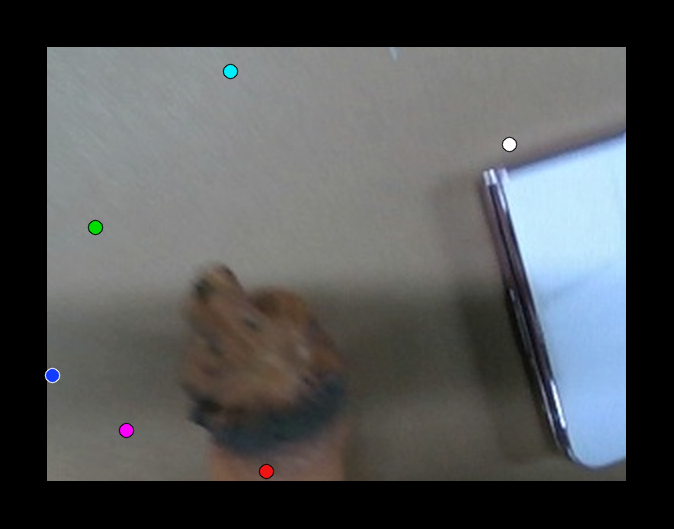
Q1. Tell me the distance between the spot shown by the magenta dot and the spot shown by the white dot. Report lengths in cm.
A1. 13.2 centimeters.

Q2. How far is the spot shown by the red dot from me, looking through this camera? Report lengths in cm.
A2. 16.6 centimeters.

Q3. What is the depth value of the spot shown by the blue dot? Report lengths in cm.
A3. 20.5 centimeters.

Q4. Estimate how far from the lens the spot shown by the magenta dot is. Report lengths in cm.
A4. 20.9 centimeters.

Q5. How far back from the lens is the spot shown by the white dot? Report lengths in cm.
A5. 21.8 centimeters.

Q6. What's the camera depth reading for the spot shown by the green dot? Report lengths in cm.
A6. 20.4 centimeters.

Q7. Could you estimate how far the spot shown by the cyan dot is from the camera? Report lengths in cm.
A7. 20.5 centimeters.

